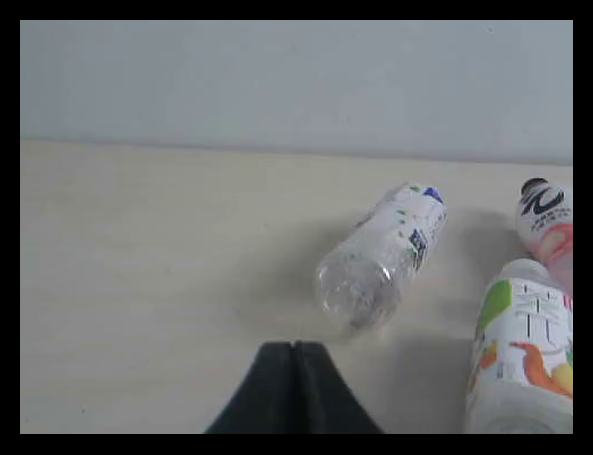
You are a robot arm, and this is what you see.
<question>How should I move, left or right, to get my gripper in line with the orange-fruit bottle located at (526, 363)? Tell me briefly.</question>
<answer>Right.</answer>
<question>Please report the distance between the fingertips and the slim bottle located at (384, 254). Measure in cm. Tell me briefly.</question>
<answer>That's about 29.4 cm.</answer>
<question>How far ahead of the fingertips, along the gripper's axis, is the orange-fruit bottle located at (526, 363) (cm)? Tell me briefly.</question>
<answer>Roughly 17.5 cm ahead of the tips.</answer>
